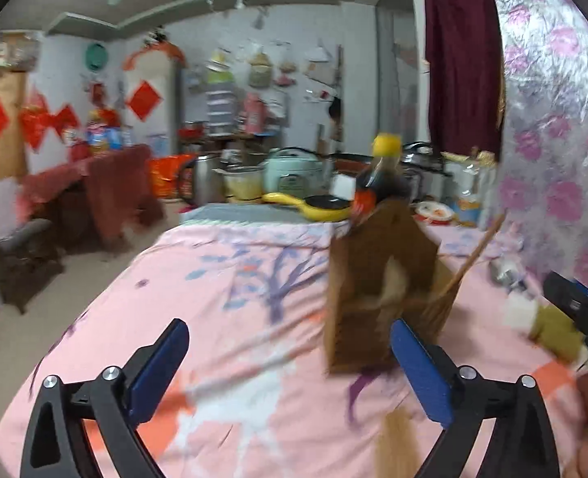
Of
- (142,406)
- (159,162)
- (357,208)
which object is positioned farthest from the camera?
(159,162)

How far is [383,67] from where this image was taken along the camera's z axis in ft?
5.92

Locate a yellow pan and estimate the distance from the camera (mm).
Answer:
[321, 211], 713 mm

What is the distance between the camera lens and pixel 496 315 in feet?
1.06

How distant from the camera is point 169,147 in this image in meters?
2.04

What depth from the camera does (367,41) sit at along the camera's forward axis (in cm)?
170.6

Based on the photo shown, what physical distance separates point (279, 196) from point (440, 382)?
2.606 feet

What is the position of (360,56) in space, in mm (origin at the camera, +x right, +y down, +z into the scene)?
(609, -1679, 1786)

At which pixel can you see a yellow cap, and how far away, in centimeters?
(387,145), 26.4 centimeters

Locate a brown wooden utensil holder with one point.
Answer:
(374, 294)

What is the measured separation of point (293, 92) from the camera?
213.5 cm

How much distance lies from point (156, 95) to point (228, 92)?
0.74m

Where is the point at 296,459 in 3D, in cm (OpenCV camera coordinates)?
(0.3, 21.1, 17.2)

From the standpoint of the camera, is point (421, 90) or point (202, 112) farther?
point (202, 112)

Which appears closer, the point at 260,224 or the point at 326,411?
the point at 326,411

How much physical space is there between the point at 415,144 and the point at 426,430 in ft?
3.35

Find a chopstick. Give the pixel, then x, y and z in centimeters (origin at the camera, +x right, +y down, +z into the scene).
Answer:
(472, 257), at (18.2, 1.7, 20.7)

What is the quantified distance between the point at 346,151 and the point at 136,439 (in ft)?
7.85

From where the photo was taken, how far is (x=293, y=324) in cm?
34.8

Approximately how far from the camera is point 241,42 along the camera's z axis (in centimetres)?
189.3

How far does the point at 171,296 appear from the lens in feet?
1.30
